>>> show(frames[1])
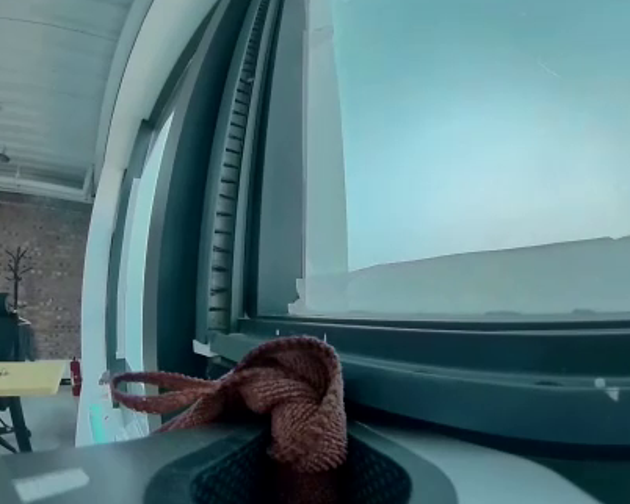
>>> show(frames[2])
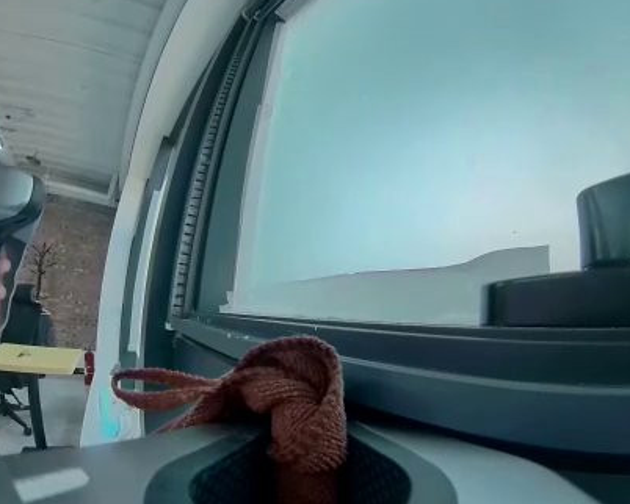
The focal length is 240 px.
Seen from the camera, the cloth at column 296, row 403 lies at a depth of 73 mm.
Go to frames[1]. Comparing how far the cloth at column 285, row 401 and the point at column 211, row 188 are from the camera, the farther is the point at column 211, row 188.
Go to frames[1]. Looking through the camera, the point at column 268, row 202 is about 203 mm away.
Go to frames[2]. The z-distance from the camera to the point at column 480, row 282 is 124 mm.
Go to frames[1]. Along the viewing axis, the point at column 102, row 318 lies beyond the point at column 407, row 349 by 1737 mm.
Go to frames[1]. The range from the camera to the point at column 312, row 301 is 207 mm.
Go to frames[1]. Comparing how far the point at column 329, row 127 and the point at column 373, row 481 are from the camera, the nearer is the point at column 373, row 481.
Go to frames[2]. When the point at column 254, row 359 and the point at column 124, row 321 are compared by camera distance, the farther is the point at column 124, row 321.
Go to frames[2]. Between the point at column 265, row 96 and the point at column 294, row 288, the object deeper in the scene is the point at column 265, row 96.
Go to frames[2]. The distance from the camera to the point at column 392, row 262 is 174 mm.
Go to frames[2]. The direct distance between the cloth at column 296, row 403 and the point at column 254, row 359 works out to 24 mm.
